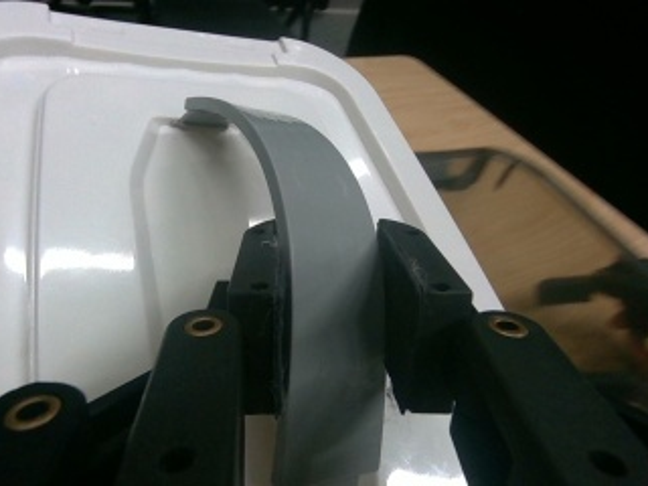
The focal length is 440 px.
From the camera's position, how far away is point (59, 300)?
0.110 meters

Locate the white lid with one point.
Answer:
(43, 223)

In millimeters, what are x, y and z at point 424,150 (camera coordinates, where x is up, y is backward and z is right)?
(108, -527, 117)

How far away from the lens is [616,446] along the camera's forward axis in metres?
0.052

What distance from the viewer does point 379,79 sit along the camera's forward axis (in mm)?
627

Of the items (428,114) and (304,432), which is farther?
(428,114)

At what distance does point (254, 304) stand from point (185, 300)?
5.8 cm

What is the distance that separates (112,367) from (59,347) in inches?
0.54

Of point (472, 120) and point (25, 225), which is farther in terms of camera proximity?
point (472, 120)

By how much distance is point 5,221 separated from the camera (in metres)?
0.122

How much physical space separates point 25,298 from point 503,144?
1.943 ft

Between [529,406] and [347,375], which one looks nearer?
[529,406]

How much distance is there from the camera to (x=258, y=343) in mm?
78

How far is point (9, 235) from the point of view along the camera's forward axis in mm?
119

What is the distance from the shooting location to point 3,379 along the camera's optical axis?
0.303ft

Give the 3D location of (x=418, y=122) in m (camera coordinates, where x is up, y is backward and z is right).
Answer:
(0.153, -0.570, 0.119)

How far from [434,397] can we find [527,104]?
923 millimetres

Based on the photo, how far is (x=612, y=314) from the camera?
0.339m
